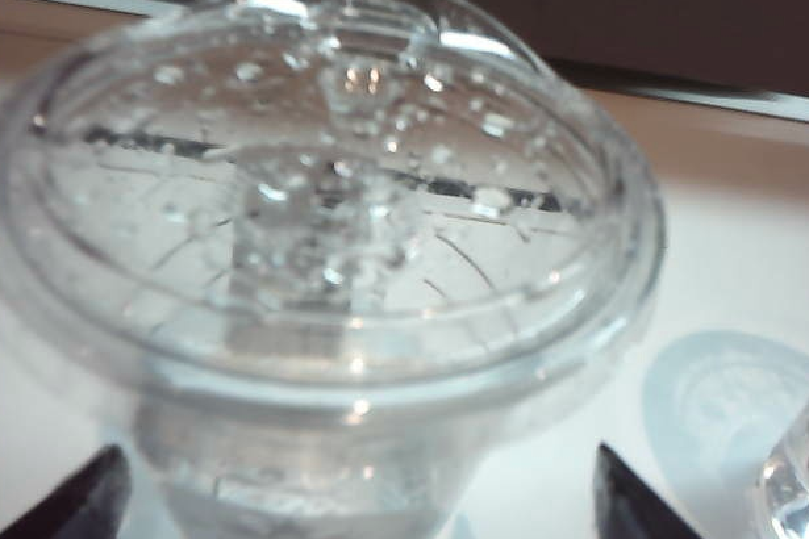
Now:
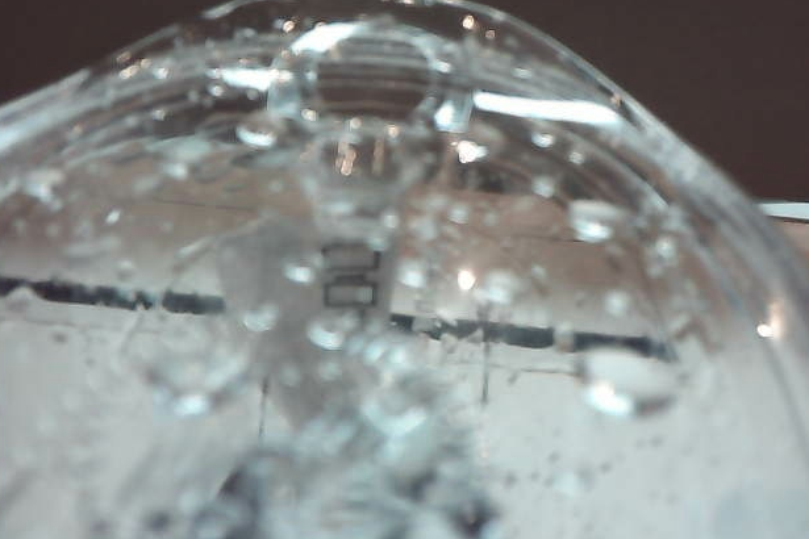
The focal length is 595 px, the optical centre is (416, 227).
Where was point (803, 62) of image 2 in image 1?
out of view
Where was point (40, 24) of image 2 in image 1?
out of view
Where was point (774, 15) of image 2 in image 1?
out of view
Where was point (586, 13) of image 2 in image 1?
out of view
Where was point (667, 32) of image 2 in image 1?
out of view
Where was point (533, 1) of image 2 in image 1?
out of view
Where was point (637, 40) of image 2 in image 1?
out of view
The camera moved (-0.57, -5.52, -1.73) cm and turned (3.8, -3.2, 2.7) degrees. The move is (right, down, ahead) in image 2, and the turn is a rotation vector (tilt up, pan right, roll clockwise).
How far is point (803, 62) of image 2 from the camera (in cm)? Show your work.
Same point in image 1: out of view, so can't triangulate
Estimated depth ≈ 34.2 cm
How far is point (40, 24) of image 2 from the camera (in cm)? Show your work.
Same point in image 1: out of view, so can't triangulate
Estimated depth ≈ 35.5 cm
